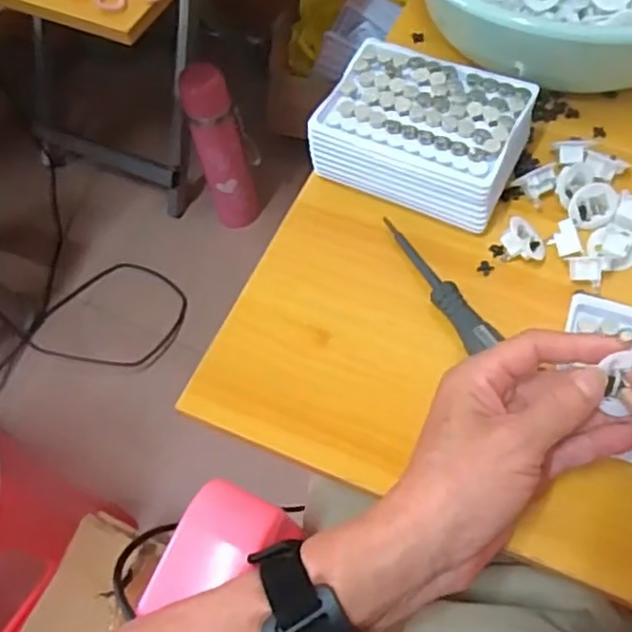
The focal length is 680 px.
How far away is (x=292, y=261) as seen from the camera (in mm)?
446

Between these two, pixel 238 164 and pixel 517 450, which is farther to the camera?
pixel 238 164

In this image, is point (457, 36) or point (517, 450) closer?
point (517, 450)

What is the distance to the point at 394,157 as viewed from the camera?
42.8 centimetres

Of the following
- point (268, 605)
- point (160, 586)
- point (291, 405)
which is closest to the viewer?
point (268, 605)

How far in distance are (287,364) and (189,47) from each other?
622 millimetres

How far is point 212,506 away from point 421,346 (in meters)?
0.15

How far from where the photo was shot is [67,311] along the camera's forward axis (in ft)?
3.21

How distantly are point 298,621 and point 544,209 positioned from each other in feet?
0.99

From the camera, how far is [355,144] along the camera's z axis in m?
0.43

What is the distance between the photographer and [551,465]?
13.57 inches

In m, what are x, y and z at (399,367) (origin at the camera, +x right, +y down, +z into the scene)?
(0.052, 0.031, 0.415)

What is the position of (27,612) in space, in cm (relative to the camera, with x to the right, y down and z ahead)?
(-27.4, 28.2, 67.4)

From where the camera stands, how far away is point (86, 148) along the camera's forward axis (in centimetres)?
103.1

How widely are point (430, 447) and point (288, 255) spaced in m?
0.18

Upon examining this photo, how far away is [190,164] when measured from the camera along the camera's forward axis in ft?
3.31

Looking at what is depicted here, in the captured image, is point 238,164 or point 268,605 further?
point 238,164

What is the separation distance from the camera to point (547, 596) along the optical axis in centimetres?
41.4

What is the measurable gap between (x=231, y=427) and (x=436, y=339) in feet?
0.45

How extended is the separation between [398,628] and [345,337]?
0.17 meters

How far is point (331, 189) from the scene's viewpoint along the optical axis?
0.47m

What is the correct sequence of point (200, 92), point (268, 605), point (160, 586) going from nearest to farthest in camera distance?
1. point (268, 605)
2. point (160, 586)
3. point (200, 92)

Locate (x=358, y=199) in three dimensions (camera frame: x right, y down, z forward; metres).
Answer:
(0.030, -0.081, 0.463)
